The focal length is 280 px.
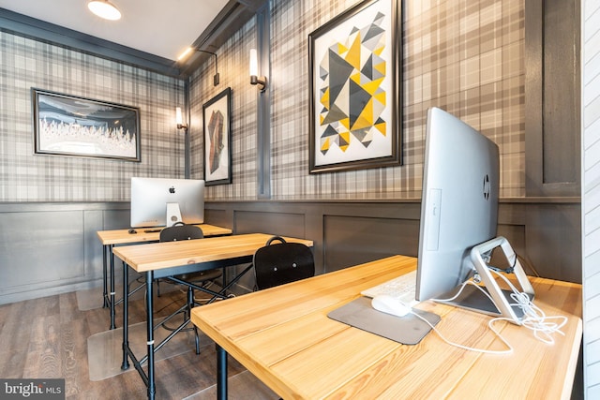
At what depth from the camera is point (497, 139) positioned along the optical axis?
1.25 m

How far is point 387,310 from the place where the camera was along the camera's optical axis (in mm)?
766

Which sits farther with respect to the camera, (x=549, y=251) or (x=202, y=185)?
(x=202, y=185)

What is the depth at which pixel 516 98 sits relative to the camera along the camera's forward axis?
1.19 m

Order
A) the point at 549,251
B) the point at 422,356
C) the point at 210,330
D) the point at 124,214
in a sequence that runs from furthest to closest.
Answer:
the point at 124,214 → the point at 549,251 → the point at 210,330 → the point at 422,356

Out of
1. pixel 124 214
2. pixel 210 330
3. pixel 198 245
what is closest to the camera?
pixel 210 330

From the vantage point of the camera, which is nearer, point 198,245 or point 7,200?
point 198,245

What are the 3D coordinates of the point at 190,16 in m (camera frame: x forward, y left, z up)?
(2.81, 1.10, 1.85)

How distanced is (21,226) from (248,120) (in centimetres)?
261

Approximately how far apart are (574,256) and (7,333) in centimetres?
356

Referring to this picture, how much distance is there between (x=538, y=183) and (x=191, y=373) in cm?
204

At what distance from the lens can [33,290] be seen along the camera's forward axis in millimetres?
2922

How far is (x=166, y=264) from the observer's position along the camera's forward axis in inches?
53.5

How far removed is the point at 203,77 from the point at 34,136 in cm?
197

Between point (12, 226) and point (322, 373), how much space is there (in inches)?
149

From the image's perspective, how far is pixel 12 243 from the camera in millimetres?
2854

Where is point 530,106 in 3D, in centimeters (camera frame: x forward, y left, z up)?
(114, -94, 38)

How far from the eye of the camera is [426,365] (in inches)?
20.7

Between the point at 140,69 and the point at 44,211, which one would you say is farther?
the point at 140,69

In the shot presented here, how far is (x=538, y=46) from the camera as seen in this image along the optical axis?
3.65ft

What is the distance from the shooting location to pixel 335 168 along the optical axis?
6.31 ft

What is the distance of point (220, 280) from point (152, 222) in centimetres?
107

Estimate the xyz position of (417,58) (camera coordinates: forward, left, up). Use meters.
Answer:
(1.51, -0.64, 0.76)
